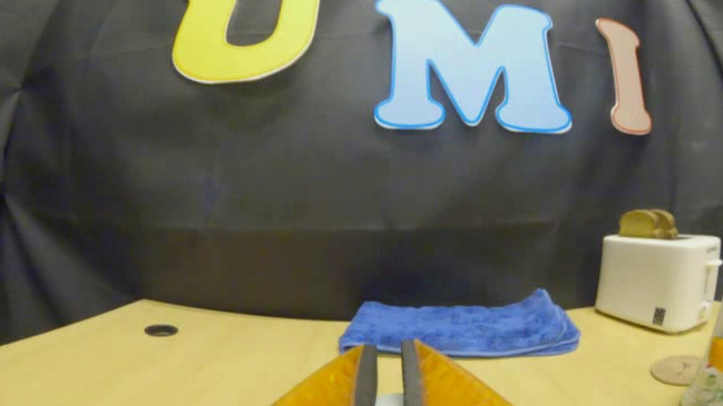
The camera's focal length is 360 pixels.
> How far from the camera would you say the point at (357,134) is in cm?
65 cm
> At what distance from the camera does the point at (471,15) appear in cm?
66 cm
> Which is further off, the point at (524,342) or the point at (392,116)?
the point at (392,116)
> How far is the point at (471,15) from the point at (392,116) in cm?
34 cm
> Find the depth of the point at (351,328). [cm]
56 cm
> Could you estimate how far the point at (583,220) is from the camera in cm?
63 cm
